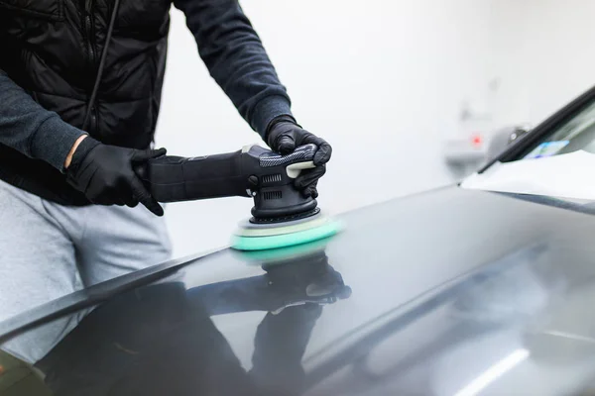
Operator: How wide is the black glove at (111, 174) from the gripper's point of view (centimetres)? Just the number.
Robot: 8.8
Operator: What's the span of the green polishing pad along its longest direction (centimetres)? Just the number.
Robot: 16.7
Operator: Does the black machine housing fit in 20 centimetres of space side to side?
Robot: Yes
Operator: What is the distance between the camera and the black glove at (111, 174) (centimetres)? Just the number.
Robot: 115.5
